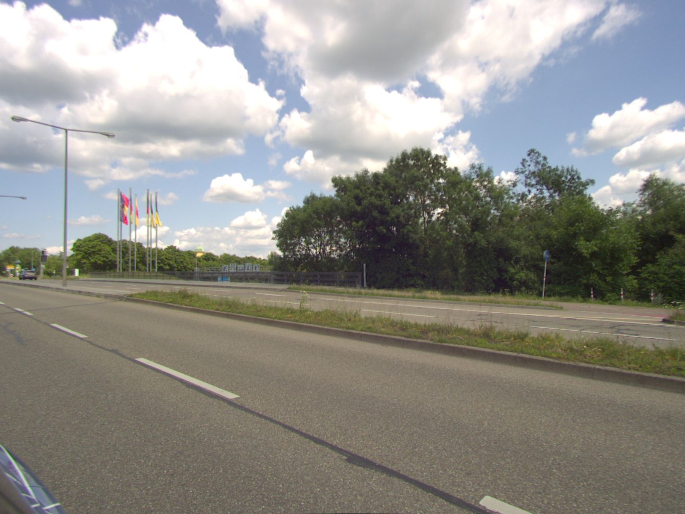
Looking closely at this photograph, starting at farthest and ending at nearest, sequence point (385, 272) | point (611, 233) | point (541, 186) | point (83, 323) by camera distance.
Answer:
point (541, 186)
point (385, 272)
point (611, 233)
point (83, 323)

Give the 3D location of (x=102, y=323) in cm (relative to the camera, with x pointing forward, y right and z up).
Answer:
(1096, -603, -162)

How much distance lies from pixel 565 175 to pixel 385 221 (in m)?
19.5

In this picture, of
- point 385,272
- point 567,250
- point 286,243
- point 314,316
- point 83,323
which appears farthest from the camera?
point 286,243

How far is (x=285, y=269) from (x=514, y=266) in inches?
797

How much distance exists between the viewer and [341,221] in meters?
36.9

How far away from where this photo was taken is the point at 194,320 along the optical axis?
11189 mm

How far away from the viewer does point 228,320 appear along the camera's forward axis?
11.2 metres

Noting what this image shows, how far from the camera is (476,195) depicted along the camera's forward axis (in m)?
26.8

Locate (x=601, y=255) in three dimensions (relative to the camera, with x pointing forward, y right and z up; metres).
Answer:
(24.33, 15.04, 0.10)

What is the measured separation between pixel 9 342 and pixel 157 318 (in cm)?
368

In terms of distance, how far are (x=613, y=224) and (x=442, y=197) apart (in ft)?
34.1

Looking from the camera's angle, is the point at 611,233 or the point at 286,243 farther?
the point at 286,243

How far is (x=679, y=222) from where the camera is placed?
25.8 metres

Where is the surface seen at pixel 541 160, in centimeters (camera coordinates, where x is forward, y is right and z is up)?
(4149, 1963, 925)

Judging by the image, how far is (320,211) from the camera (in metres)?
32.6

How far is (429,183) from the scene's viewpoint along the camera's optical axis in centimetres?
2776

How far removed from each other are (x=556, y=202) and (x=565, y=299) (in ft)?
41.0

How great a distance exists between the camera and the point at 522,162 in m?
41.2

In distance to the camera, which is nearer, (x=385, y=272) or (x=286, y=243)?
(x=385, y=272)

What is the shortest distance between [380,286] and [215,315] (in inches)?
774

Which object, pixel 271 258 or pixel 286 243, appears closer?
pixel 286 243

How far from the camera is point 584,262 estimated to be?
25307 millimetres
